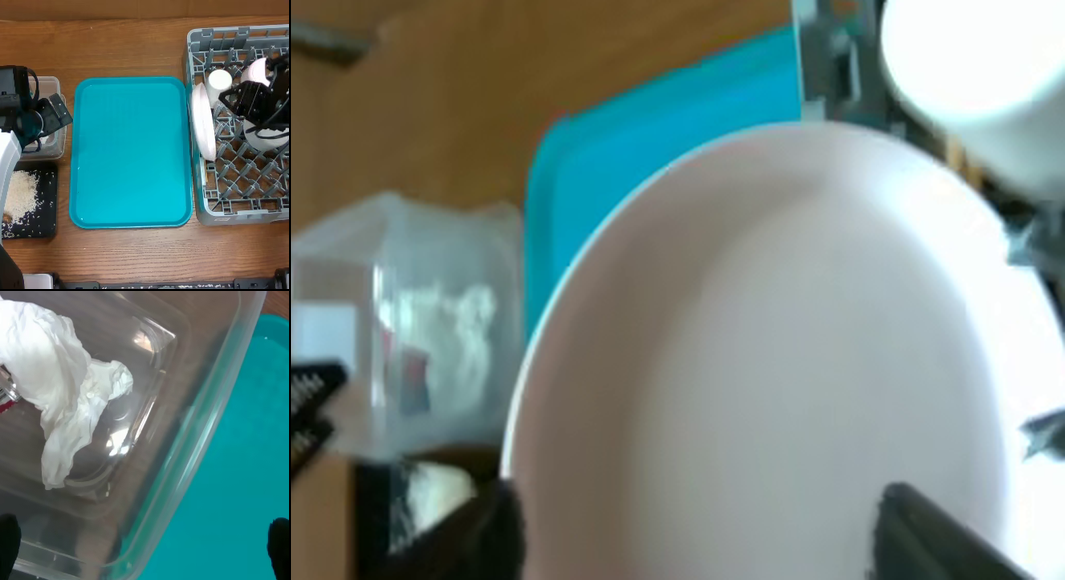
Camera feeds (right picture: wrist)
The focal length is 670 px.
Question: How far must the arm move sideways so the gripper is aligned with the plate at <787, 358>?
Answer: It comes to 2.6 cm to the right.

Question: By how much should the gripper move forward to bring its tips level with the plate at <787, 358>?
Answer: Estimated 9.6 cm.

